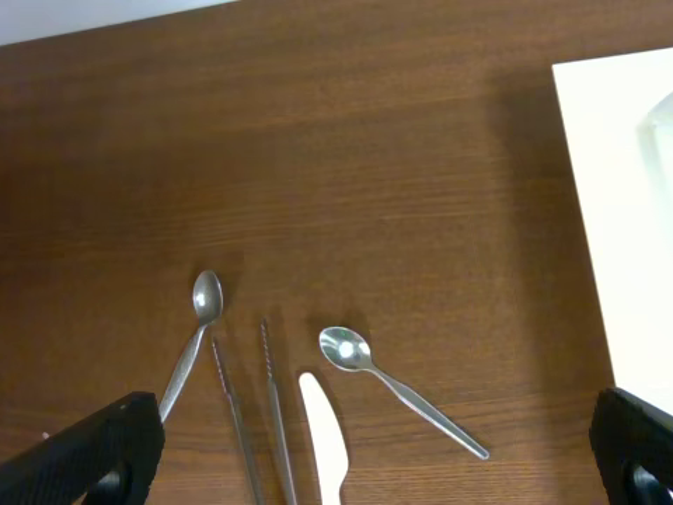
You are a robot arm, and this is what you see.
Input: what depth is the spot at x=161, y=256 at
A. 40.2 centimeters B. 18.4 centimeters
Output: A
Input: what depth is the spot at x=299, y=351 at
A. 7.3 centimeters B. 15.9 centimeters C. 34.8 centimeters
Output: C
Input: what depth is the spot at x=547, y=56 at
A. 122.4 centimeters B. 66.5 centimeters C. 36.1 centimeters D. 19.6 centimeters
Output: C
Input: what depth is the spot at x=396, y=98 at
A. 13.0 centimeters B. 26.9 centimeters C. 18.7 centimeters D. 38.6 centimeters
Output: D
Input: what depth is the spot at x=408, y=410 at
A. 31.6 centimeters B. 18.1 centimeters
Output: A
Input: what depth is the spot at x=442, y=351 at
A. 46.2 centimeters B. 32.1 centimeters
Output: B
